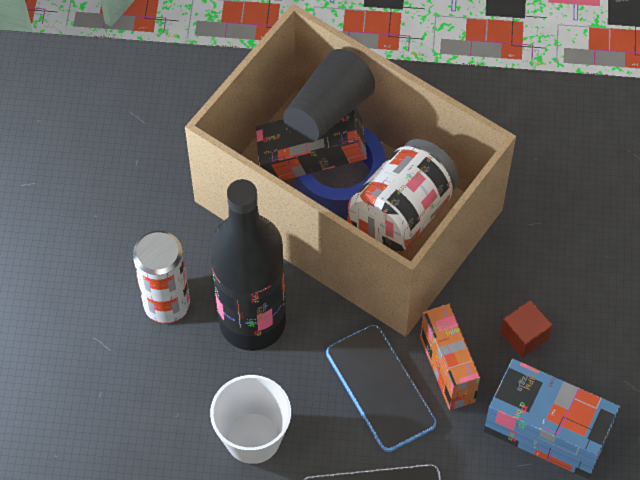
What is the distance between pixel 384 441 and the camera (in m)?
1.972

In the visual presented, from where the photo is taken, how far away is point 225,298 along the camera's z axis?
75.96 inches

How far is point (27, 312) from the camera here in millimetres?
2053

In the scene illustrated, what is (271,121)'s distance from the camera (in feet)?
7.103

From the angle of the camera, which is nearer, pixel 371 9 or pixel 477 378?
pixel 477 378

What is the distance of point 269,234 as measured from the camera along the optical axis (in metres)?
1.855

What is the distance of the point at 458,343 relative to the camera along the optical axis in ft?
6.420

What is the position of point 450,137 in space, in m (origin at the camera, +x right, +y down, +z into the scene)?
(0.147, -0.116, 2.039)

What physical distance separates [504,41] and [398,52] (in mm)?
188

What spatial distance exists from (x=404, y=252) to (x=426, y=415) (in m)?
0.205

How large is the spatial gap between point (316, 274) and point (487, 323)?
202mm

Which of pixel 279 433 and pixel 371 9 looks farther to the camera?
pixel 371 9

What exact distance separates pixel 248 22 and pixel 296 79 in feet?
3.429

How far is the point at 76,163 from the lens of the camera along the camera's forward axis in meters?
2.142

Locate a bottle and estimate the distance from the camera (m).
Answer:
(248, 272), 1.861 m

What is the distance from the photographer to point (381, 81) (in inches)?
80.26

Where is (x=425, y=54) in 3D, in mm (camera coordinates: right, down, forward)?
(184, -324, 3157)

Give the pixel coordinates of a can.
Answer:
(162, 276)
